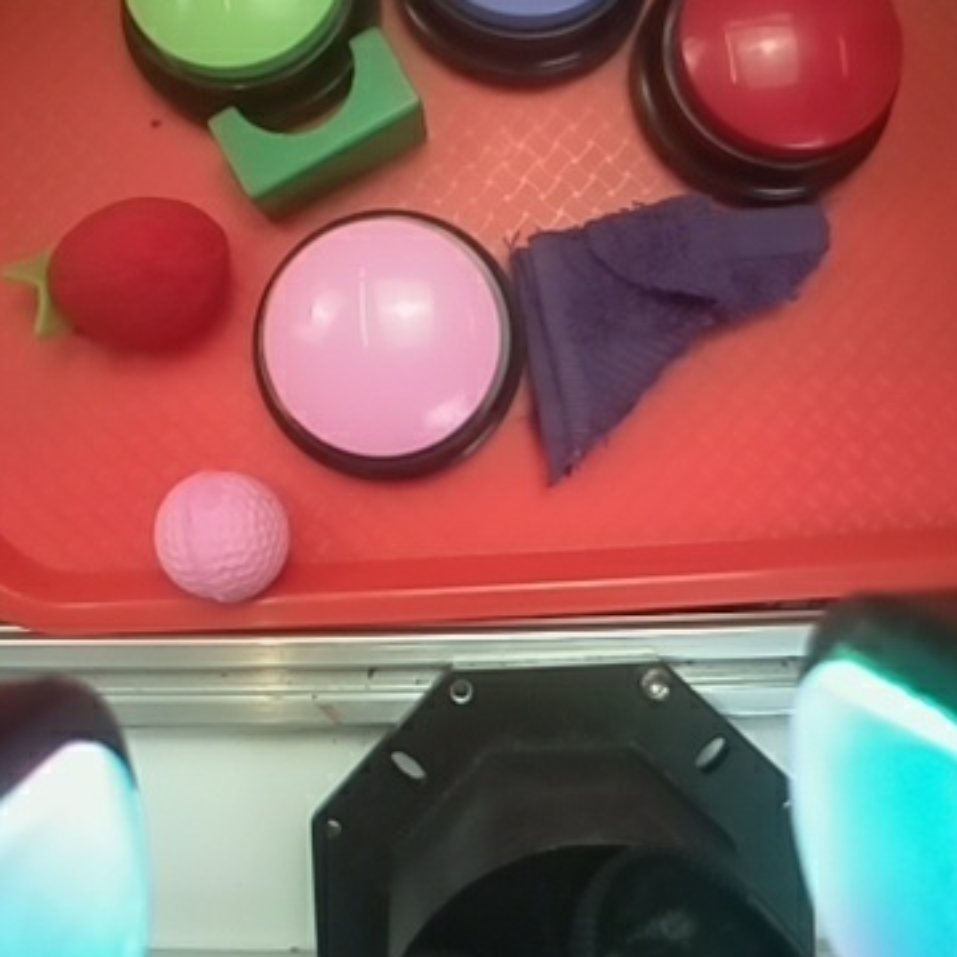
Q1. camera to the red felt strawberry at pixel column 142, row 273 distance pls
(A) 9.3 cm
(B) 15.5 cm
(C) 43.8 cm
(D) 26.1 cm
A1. D

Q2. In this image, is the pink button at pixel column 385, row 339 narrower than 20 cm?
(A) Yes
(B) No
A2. A

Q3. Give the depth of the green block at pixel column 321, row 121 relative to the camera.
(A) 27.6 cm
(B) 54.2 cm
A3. A

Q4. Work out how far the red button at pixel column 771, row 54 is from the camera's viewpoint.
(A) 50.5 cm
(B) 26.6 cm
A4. B

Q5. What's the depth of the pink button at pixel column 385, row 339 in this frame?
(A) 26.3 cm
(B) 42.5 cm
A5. A

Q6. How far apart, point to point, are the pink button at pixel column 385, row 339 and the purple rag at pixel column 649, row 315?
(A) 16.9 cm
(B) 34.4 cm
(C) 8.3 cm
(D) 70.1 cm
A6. C

